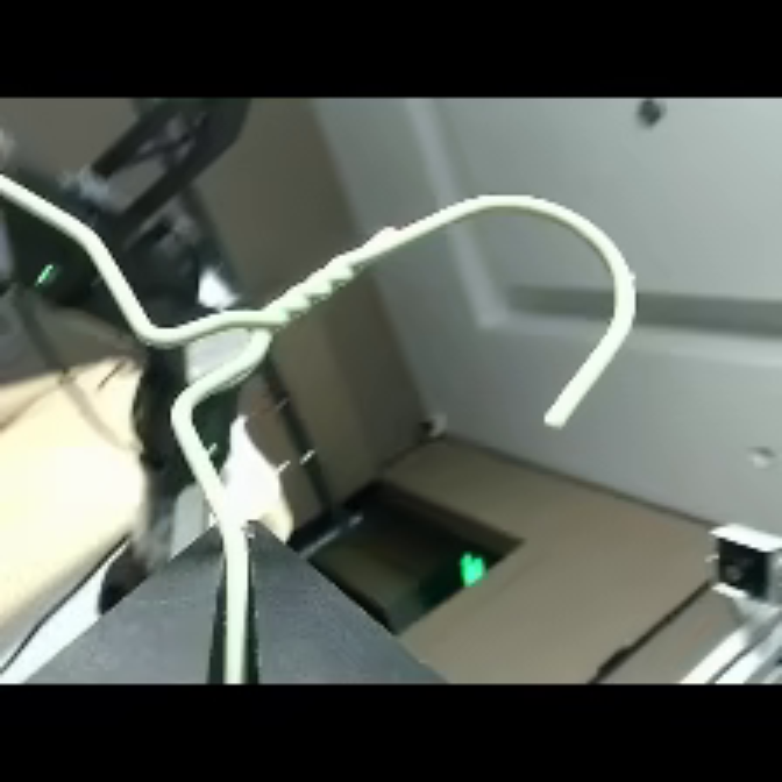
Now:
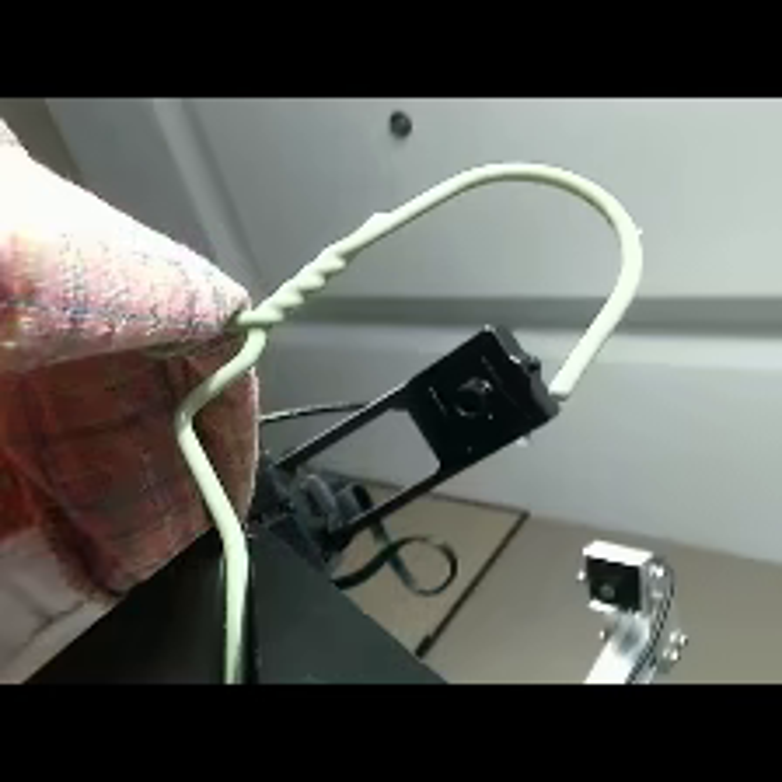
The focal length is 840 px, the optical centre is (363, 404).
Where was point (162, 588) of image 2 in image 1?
on the gripper
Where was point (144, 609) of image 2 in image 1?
on the gripper
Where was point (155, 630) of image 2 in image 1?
on the gripper
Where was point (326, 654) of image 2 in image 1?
on the gripper
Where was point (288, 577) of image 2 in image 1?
on the gripper
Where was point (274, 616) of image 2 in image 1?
on the gripper
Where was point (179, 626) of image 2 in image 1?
on the gripper
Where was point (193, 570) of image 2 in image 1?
on the gripper
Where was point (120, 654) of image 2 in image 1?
on the gripper
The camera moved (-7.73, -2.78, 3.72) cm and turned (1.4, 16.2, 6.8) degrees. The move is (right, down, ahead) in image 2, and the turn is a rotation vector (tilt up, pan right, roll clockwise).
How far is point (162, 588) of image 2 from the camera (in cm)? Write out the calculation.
Same point in image 1: it moves with the camera, so can't triangulate
Estimated depth ≈ 12.6 cm
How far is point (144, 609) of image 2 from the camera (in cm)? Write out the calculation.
Same point in image 1: it moves with the camera, so can't triangulate
Estimated depth ≈ 11.9 cm
